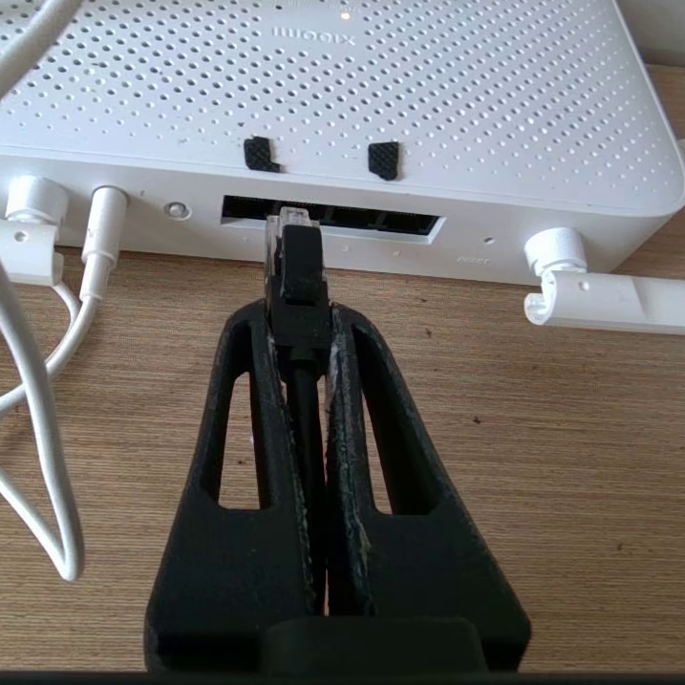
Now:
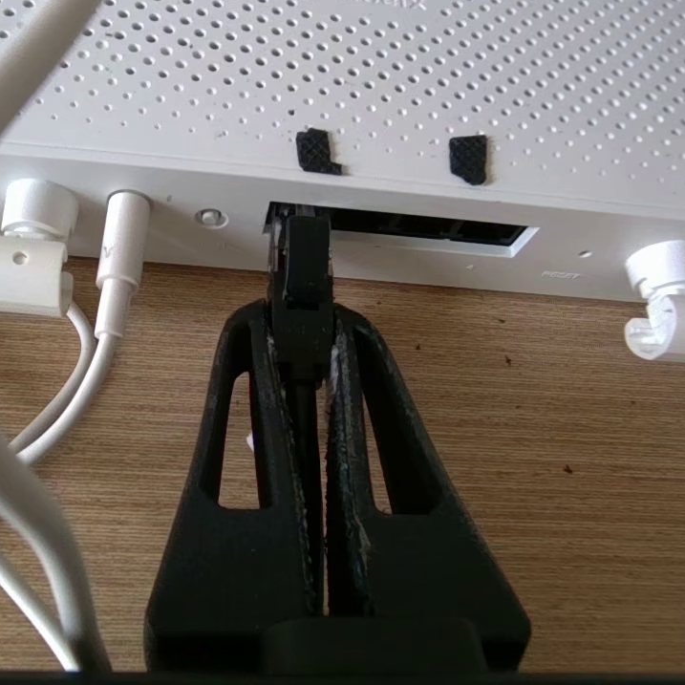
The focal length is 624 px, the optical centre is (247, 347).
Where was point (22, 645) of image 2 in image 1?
[11, 552]
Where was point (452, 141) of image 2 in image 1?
[370, 146]
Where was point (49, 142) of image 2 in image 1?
[45, 146]
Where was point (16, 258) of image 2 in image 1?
[17, 236]
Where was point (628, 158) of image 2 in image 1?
[515, 160]
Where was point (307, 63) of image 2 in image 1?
[254, 86]
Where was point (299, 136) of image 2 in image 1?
[246, 142]
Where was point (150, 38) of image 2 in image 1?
[128, 67]
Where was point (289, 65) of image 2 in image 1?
[240, 88]
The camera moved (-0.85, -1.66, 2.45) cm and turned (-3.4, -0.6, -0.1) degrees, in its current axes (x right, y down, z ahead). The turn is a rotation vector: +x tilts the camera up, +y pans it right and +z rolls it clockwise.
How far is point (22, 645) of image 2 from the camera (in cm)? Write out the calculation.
Match in image 1: (11, 552)
Lens distortion: small
With the camera's turn undone = (11, 552) rotated by (3.4, 0.6, 0.1) degrees = (22, 511)
Disparity in y = 511 - 645 = -134 px
Pixels from centre = 511 - 347 = 164 px
Depth = (focal length * move down - pixels from centre * move ahead) / disparity = (624 * (-1.66) - 164 * 2.45) / (-134) = (-1035.84 - 401.8) / (-134) = -1437.64 / (-134) = 10.7 cm
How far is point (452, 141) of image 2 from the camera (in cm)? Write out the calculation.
Match in image 1: (370, 146)
Lens distortion: small
With the camera's turn undone = (370, 146) rotated by (3.4, 0.6, 0.1) degrees = (380, 104)
Disparity in x = 380 - 452 = -72 px
Pixels from centre = 380 - 247 = 133 px
Depth = (focal length * move right - pixels from centre * move ahead) / disparity = (624 * (-0.85) - 133 * 2.45) / (-72) = (-530.4 - 325.85) / (-72) = -856.25 / (-72) = 11.9 cm
